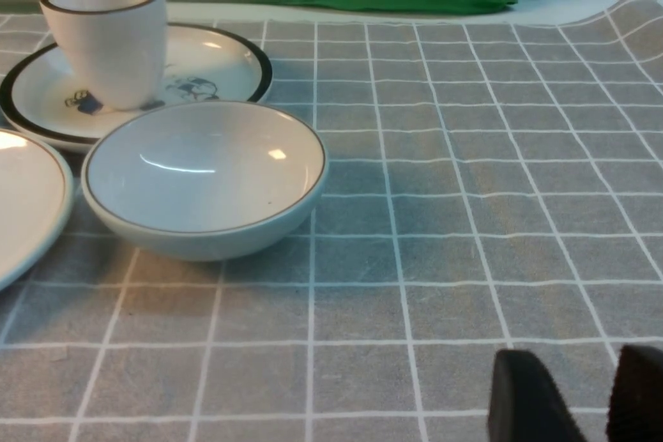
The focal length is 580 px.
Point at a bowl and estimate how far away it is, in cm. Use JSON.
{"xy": [205, 174], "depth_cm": 36.2}
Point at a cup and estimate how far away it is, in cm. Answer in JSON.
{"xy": [108, 32], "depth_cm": 37.2}
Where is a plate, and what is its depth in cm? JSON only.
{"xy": [219, 68], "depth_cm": 48.0}
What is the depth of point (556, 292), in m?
0.319
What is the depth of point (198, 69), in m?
0.480
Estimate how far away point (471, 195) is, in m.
0.381
